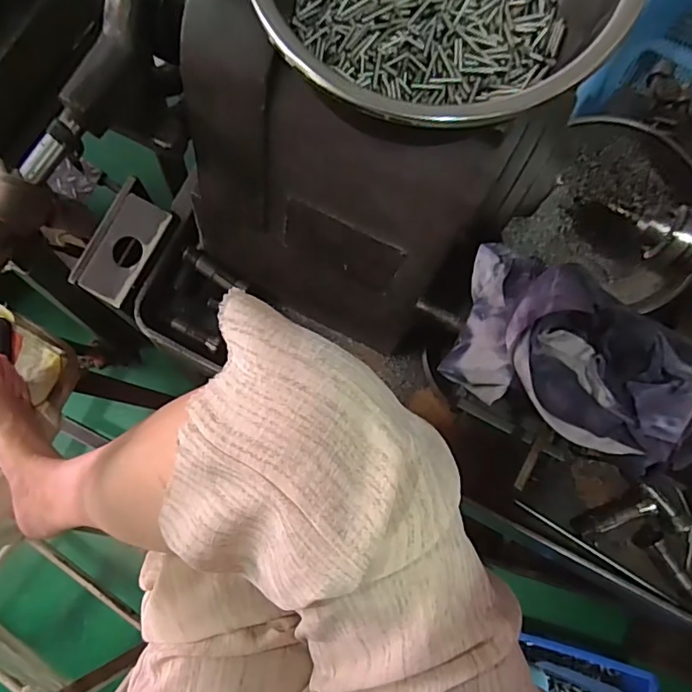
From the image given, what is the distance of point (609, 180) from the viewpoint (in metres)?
0.44

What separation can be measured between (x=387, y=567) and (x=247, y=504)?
0.09 meters

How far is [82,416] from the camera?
45.06 inches

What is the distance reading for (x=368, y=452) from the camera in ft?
0.87

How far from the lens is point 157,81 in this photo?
402 mm

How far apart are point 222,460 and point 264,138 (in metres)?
0.23

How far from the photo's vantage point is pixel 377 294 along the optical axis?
48.2 cm

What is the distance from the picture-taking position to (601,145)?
1.506 ft

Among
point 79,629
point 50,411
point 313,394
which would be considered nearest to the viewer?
point 313,394

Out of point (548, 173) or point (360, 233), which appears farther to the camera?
point (360, 233)

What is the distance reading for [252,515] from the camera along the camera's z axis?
0.29m

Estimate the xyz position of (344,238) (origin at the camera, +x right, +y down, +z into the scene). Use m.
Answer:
(-0.005, -0.076, 0.439)

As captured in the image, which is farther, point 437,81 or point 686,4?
point 686,4

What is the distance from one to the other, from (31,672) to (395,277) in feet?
2.32

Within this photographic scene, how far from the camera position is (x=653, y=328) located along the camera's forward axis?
1.169 ft

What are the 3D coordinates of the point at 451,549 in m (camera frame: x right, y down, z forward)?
(0.061, 0.121, 0.297)

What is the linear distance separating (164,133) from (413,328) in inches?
10.53

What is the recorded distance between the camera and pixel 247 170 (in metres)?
0.42

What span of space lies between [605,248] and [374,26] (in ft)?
0.76

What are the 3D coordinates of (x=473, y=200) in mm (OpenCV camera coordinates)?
(75, -82, 363)

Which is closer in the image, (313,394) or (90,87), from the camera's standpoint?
(313,394)

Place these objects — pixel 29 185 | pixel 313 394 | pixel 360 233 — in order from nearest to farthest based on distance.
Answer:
1. pixel 313 394
2. pixel 29 185
3. pixel 360 233

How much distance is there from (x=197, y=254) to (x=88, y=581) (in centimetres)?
82.0
